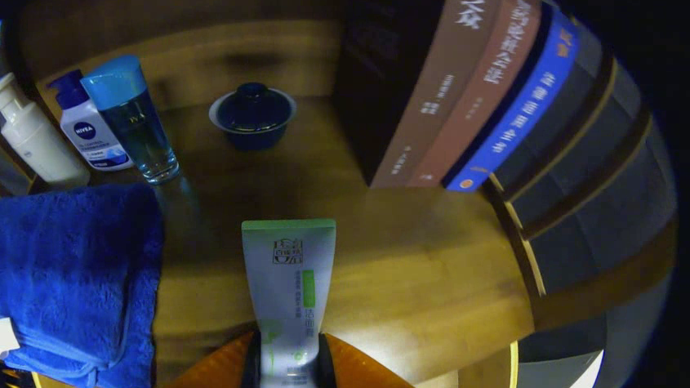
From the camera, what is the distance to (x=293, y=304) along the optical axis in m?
0.111

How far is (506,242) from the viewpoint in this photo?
0.236 meters

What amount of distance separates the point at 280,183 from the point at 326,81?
0.559ft

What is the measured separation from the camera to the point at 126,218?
0.407 feet

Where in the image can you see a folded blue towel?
(63, 278)

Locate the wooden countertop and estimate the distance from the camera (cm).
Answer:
(418,278), 19.6 cm

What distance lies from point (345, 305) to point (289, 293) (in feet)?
0.253

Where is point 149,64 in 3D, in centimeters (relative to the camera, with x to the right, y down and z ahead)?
(-19.9, -17.9, 20.4)

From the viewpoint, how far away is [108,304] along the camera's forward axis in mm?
87

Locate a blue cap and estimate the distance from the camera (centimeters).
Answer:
(116, 83), 10.3 centimeters

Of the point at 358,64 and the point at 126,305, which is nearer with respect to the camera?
the point at 126,305

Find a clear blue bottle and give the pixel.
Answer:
[132,123]

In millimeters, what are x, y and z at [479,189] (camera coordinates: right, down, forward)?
(151, -12, 273)

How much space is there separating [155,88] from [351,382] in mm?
360

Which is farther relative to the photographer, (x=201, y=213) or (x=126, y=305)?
(x=201, y=213)

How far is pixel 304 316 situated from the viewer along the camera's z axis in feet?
0.367

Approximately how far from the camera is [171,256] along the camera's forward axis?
16.6cm

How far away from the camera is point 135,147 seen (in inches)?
6.08

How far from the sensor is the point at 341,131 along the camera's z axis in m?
0.285

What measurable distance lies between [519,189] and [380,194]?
0.146 metres

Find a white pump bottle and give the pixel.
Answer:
[30,136]

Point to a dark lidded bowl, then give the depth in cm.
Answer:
(252, 117), 20.3 cm

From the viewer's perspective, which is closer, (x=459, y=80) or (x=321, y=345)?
(x=321, y=345)
